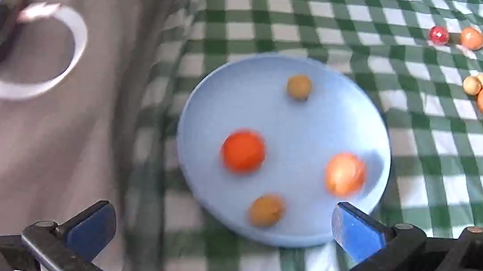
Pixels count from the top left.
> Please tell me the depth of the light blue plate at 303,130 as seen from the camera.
31.8 cm.
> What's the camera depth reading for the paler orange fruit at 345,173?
26.5 cm.
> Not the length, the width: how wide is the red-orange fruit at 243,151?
3.9 cm.
